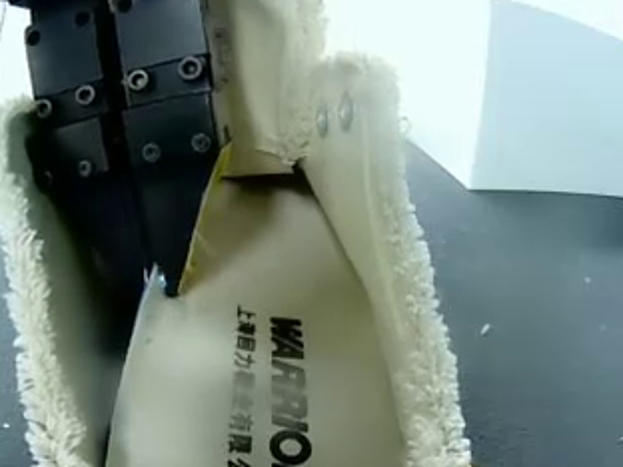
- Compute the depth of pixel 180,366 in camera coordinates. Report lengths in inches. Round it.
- Roughly 3 inches from the viewpoint.
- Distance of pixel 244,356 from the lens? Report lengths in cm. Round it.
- Roughly 9 centimeters.
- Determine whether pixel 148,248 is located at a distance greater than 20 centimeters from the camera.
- no
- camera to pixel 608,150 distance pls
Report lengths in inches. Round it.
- Close to 11 inches.
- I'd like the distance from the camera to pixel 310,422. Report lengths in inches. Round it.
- 3 inches.
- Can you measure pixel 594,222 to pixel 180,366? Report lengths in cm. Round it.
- The distance is about 30 centimeters.
